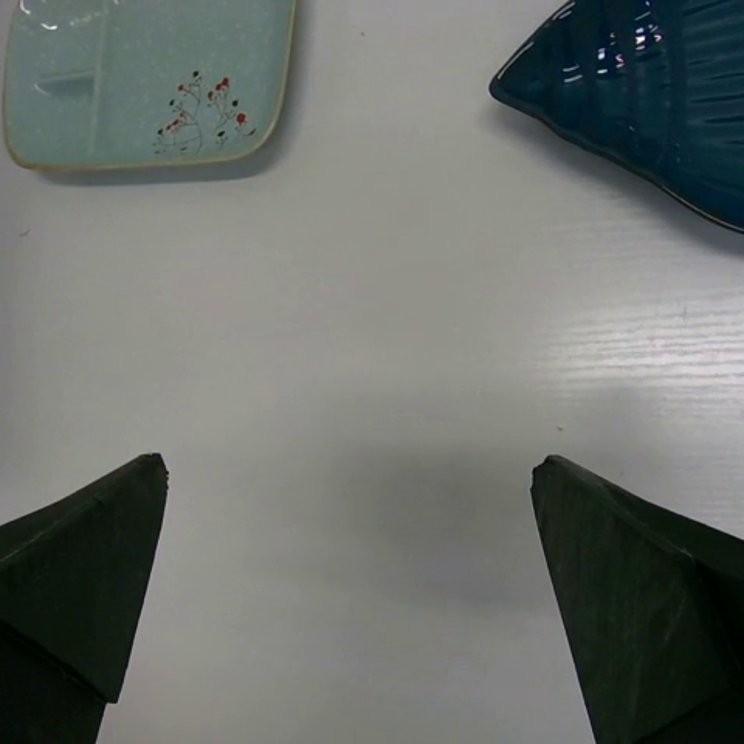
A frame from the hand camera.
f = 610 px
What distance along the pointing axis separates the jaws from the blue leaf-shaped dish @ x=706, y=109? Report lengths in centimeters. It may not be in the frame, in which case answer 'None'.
around 17cm
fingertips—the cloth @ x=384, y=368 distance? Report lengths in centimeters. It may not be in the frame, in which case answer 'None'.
None
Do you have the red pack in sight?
no
